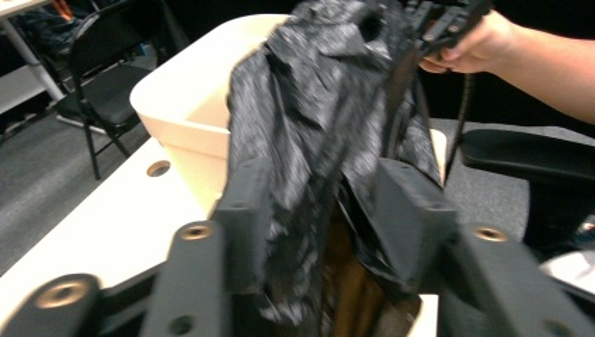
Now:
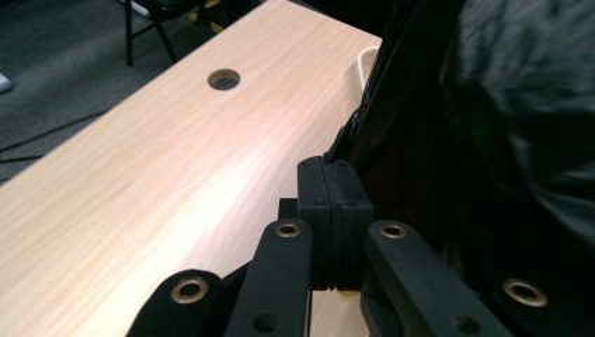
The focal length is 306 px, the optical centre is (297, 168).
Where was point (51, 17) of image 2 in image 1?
[22, 156]
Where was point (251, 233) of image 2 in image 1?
hidden
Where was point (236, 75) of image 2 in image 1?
[168, 163]
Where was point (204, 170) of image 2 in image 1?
[147, 238]
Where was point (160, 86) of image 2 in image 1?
[110, 186]
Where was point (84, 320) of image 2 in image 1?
out of view
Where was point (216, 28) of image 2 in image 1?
hidden
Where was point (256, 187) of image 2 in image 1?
hidden
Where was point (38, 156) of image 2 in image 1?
hidden
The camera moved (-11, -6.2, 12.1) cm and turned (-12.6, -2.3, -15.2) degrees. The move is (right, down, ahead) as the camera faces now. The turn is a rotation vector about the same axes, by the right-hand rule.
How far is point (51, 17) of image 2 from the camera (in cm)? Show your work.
Match in image 1: (22, 156)
Lens distortion: small
Corrected for the turn = (22, 156) rotated by (12.6, 2.3, 15.2) degrees = (50, 16)
Disparity in x = 50 − 51 = -1 px, too small to triangulate
Estimated depth ≈ 157.7 cm
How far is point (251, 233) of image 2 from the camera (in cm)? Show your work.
Match in image 1: hidden, so can't triangulate
Estimated depth ≈ 33.4 cm
